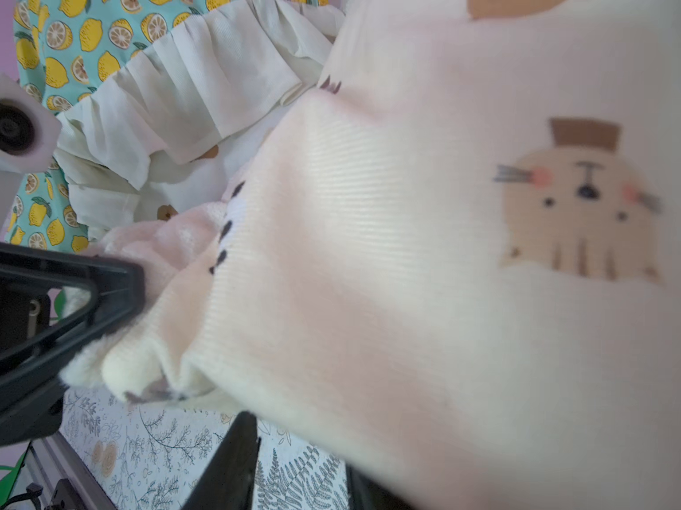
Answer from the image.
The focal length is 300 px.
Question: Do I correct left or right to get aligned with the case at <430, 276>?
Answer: right

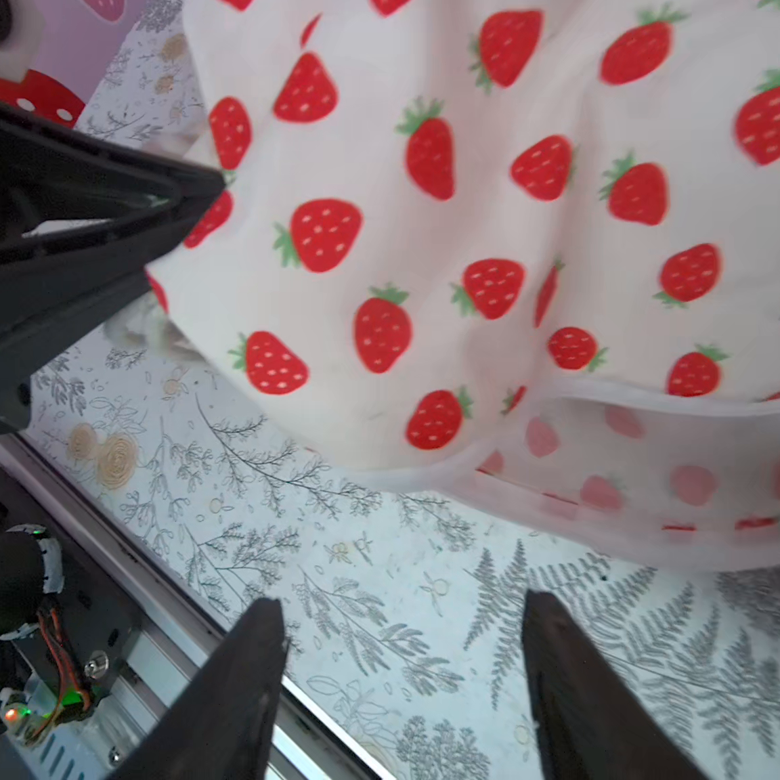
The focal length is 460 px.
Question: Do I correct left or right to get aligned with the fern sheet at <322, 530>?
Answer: left

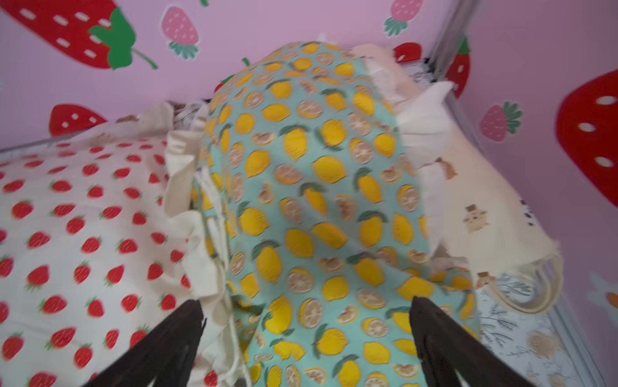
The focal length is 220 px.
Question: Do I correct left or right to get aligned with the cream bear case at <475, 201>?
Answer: right

